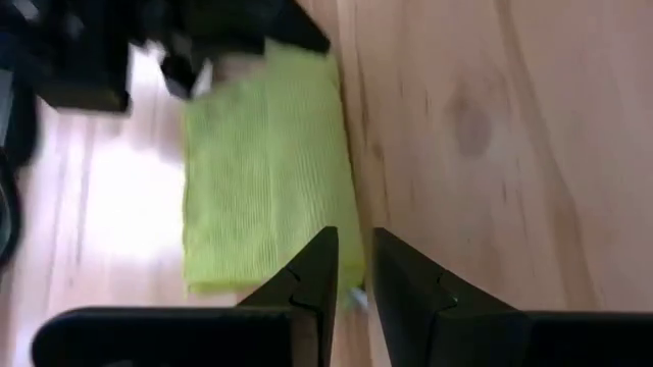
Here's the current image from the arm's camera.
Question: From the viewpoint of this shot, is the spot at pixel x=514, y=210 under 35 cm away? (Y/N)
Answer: Y

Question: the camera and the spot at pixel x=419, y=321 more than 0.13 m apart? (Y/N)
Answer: N

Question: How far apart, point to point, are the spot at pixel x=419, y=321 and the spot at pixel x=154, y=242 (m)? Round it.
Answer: That's roughly 0.21 m.

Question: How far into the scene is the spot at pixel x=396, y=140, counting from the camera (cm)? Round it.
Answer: Close to 17 cm.

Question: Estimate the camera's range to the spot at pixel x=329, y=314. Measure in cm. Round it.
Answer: About 7 cm from the camera.

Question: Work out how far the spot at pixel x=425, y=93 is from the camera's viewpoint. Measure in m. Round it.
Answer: The depth is 0.17 m.

